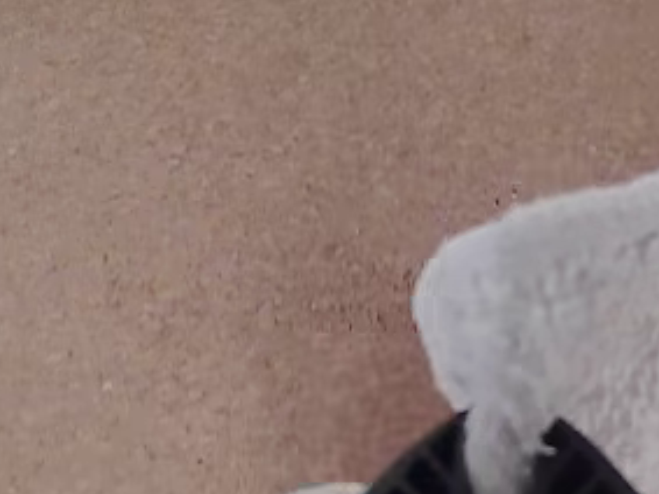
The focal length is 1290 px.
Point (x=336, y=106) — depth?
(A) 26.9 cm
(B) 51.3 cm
A
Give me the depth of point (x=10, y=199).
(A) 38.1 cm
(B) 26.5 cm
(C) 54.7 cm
B
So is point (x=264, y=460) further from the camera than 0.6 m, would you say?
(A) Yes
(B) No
B
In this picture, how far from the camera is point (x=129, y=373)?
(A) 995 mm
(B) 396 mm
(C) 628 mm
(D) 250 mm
D
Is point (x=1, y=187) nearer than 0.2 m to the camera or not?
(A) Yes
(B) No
B
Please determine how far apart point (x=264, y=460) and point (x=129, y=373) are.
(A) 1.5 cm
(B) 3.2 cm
B
